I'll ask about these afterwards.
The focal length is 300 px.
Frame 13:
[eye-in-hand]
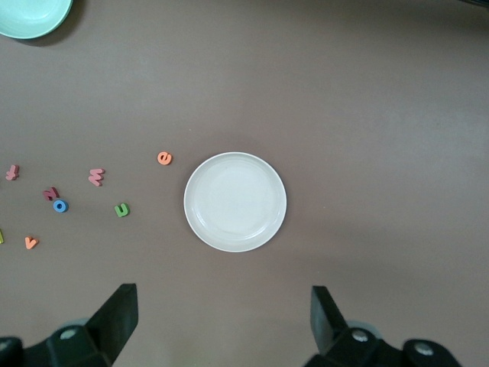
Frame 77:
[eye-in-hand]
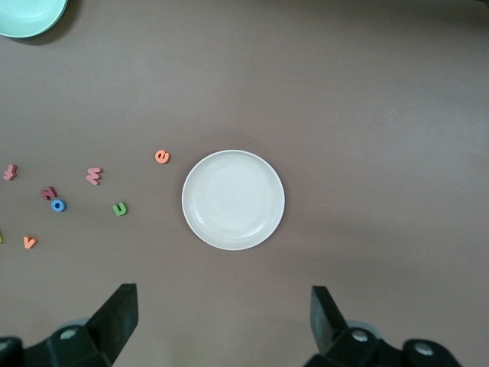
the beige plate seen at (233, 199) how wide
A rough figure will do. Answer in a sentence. The real width of the beige plate seen at (233, 199) is roughly 8 inches.
